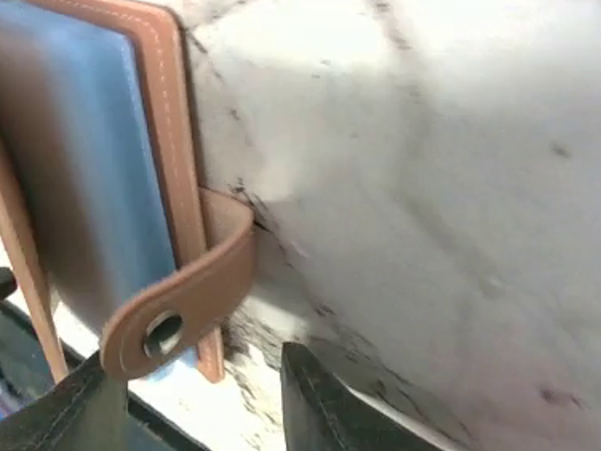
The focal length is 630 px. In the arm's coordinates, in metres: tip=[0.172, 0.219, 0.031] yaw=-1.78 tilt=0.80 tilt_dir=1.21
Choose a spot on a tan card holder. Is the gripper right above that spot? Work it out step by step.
Tan card holder: at (19, 159)
Where the gripper would land: (258, 313)
Offset right in the image: about -0.057 m
Offset up in the image: about 0.031 m
Image right, in the arm's axes = (cos(yaw), sin(yaw)) = (cos(-1.78), sin(-1.78)) = (-0.208, -0.978)
Image up, in the arm's axes = (-sin(yaw), cos(yaw)) = (0.978, -0.208)
Move = offset right * image right + offset up * image up = -0.057 * (-0.208, -0.978) + 0.031 * (0.978, -0.208) = (0.042, 0.049) m
Target = tip + move = (0.172, 0.219) + (0.042, 0.049) = (0.214, 0.268) m
Distance to move = sqrt(0.042^2 + 0.049^2) = 0.065 m
Lined up (within 0.02 m)? 0.065 >= 0.02, so no
